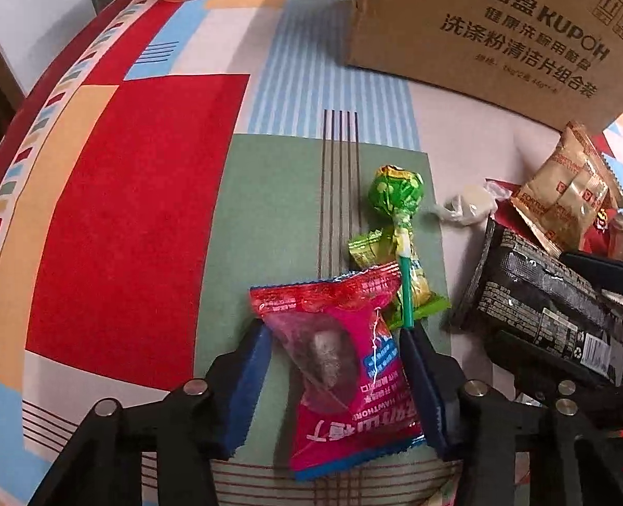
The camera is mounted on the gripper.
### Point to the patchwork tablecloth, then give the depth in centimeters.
(131, 205), 14.3 centimeters

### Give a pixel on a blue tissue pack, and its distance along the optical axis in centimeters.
Not in view.

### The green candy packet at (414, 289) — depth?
12.1 centimeters.

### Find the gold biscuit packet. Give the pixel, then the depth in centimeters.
(568, 200), 13.8 centimeters

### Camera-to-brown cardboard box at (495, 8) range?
12.0 centimeters.

